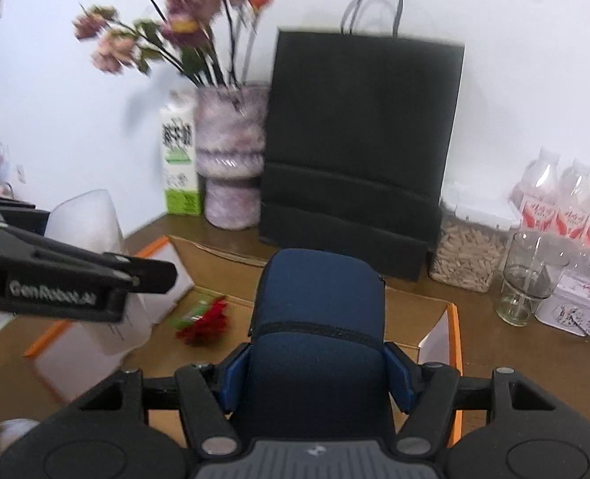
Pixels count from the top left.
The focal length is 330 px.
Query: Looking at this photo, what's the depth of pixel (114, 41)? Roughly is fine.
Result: Its depth is about 37 cm.
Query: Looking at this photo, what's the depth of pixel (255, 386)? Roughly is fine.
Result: Its depth is about 11 cm.
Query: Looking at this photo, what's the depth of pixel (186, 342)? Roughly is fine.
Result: Its depth is about 33 cm.
